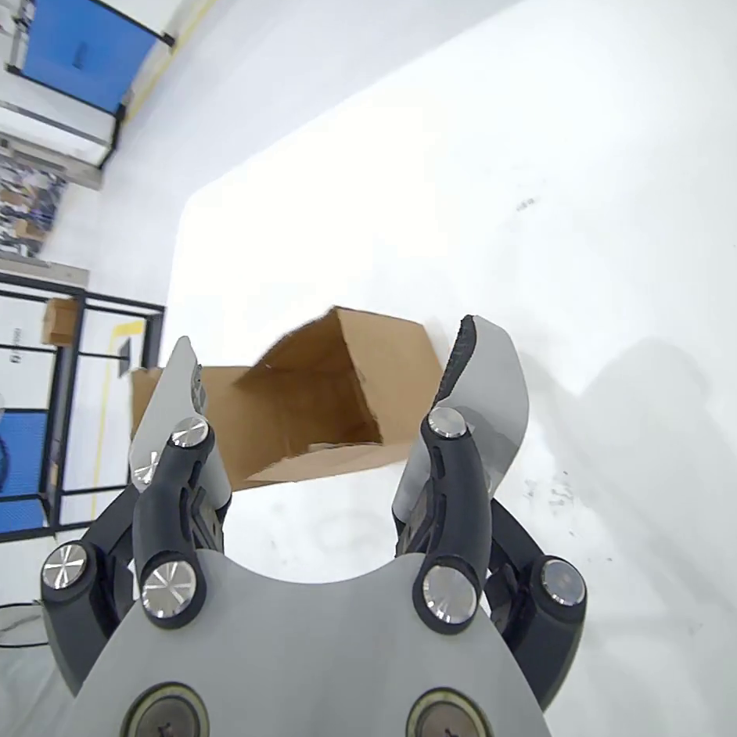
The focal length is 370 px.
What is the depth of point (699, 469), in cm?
14.8
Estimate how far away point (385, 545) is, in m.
0.27
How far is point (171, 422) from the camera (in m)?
0.09
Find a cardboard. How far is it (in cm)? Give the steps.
Pixel: (60, 311)
Endpoints: (56, 345), (62, 298)
Apparent span = √((62 − 56)² + (345 − 298)²) = 47 px
Physical span ≈ 15.6 cm
Depth = focal length × physical span / apparent span = 370 × 15.6 / 47 = 122.8 cm
